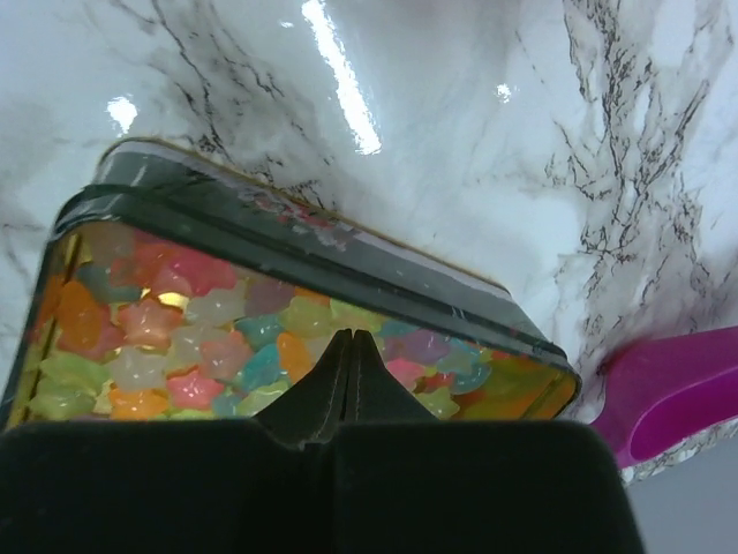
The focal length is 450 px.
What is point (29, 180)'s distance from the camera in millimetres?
132

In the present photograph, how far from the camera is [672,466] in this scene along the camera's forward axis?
1.232 ft

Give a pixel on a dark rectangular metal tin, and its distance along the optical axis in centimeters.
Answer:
(323, 254), 12.3 centimeters

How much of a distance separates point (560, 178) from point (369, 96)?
85 mm

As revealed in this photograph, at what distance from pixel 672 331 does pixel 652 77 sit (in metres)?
0.15

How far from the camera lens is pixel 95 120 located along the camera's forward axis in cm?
12.8

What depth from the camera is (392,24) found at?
134mm

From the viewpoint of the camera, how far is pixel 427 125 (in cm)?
15.3

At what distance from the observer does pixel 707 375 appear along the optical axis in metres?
0.20

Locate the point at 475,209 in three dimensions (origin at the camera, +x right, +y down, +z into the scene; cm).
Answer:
(4.0, -2.7, 17.6)

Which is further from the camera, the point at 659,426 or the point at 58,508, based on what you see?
the point at 659,426

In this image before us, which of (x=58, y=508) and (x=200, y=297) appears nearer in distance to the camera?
(x=58, y=508)

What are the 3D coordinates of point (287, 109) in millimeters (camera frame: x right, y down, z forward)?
(-26, -53, 139)

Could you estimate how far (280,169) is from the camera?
0.488 ft

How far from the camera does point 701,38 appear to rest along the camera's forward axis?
16.1 cm

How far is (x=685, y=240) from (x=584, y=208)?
0.222ft

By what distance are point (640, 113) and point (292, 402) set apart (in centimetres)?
16.9

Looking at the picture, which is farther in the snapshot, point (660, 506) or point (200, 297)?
point (660, 506)
